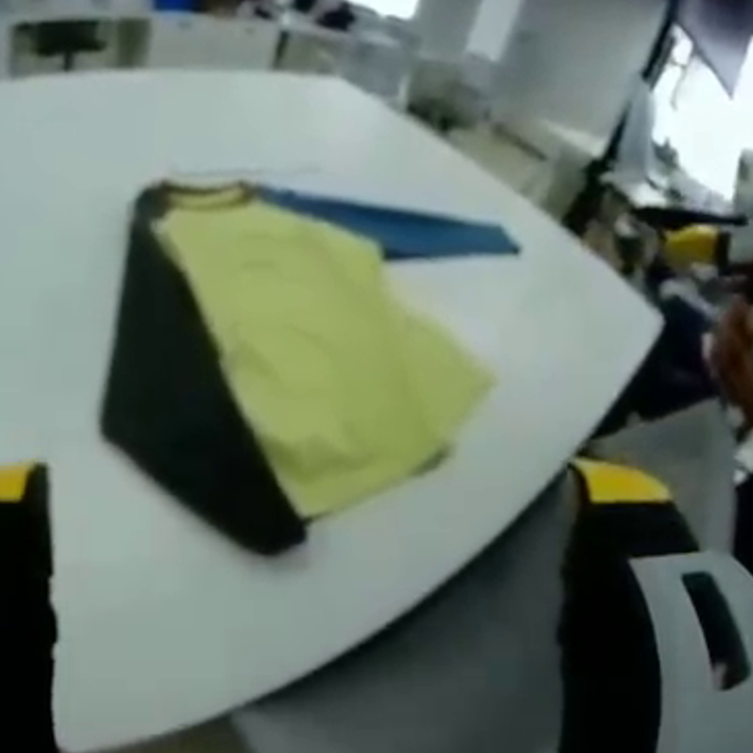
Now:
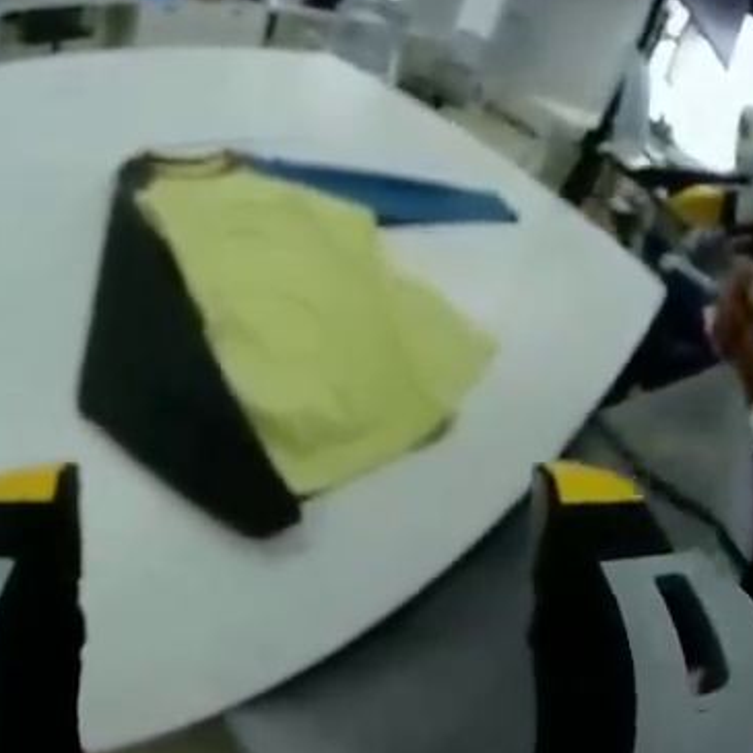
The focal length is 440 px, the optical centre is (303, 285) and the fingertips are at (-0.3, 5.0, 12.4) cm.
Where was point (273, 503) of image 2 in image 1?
[280, 523]
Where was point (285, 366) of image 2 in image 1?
[297, 398]
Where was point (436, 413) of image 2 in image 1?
[434, 443]
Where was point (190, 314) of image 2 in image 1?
[207, 345]
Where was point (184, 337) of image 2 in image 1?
[201, 367]
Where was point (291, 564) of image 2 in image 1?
[296, 580]
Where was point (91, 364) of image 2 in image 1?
[113, 390]
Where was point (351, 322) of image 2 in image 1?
[358, 356]
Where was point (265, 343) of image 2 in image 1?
[278, 375]
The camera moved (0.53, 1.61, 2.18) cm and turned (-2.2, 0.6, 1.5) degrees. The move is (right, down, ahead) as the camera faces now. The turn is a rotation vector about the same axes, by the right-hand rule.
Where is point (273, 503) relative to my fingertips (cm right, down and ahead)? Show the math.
Same point in image 1: (280, 523)
Lens distortion: too large to triangulate
Depth by eye: about 22.4 cm
Right of the camera: about -1.7 cm
Down from the camera: about 12.1 cm
Offset = (right, down, depth) - fingertips = (-1.7, 12.1, 22.4) - (-0.3, 5.0, 12.4) = (-1.4, 7.1, 10.0) cm
Is that point where the fingertips would close? no
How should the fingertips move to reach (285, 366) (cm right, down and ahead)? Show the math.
Same point in image 1: (297, 398)
Lens distortion: too large to triangulate
Depth by eye: about 33.0 cm
Right of the camera = (x - centre x) * depth / focal length = (285 - 303) * 33.0 / 440 = -1.4 cm
Down from the camera = (y - centre y) * depth / focal length = (366 - 285) * 33.0 / 440 = 6.1 cm
Offset = (right, down, depth) - fingertips = (-1.4, 6.1, 33.0) - (-0.3, 5.0, 12.4) = (-1.1, 1.1, 20.6) cm
Is that point where the fingertips would close? no
